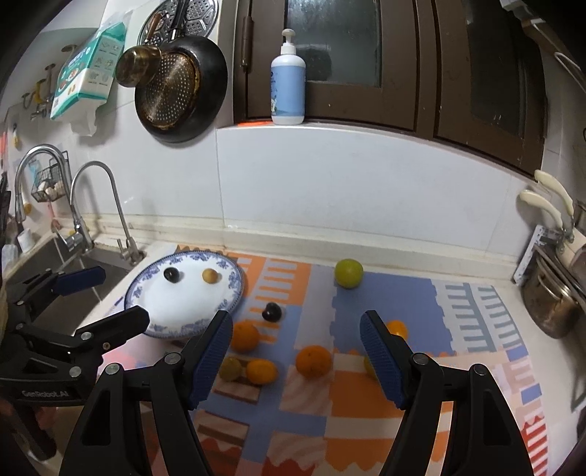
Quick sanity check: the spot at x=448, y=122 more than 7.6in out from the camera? Yes.
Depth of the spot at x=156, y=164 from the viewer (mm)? 405mm.
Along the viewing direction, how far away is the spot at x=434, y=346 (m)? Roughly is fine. 0.26m.
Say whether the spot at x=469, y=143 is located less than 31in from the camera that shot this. Yes.
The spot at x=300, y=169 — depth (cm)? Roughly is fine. 37cm.
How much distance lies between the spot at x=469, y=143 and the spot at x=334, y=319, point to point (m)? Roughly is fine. 0.44m.
